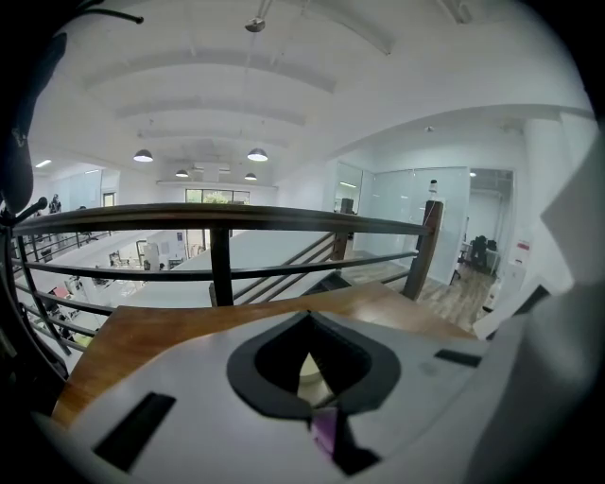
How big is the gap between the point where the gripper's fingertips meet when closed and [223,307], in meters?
0.384

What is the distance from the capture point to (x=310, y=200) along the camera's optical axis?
11.927 feet

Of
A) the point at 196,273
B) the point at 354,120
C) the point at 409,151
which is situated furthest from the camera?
the point at 409,151

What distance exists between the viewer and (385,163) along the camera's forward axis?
10.713 ft

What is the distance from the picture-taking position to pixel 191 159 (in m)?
4.003

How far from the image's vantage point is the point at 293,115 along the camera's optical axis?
2971 millimetres

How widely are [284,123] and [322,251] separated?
11.782 feet

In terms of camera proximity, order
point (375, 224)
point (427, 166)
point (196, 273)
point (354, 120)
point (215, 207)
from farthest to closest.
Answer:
point (427, 166) > point (354, 120) > point (375, 224) > point (196, 273) > point (215, 207)

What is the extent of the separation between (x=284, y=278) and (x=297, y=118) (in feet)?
12.906

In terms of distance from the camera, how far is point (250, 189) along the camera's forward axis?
5353 mm

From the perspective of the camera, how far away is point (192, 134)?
302.0cm

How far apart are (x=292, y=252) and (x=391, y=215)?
114.09 inches

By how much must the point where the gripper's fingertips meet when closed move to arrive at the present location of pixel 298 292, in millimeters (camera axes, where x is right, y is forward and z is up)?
(-102, 1988, -729)

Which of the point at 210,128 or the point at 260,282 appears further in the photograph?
the point at 210,128

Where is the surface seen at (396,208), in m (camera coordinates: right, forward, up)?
(2.357, 3.238, 0.844)

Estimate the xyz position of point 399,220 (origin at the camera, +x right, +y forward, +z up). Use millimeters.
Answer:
(2389, 3191, 520)

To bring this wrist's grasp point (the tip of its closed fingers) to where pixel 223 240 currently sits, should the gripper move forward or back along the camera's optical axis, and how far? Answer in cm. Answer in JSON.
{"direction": "forward", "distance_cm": 29.8}

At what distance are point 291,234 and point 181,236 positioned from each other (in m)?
4.527

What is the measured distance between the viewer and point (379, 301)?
18.58 inches

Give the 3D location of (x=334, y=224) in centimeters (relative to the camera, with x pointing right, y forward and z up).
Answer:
(11.6, 54.6, 6.6)

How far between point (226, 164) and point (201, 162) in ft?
3.109

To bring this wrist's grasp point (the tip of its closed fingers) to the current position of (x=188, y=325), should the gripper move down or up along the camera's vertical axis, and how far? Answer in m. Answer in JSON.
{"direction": "down", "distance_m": 0.161}

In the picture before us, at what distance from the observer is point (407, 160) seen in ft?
8.882

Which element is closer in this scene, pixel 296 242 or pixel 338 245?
pixel 296 242

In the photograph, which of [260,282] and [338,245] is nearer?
[260,282]

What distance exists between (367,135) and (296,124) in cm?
253.0

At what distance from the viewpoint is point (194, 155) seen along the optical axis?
3.886 metres
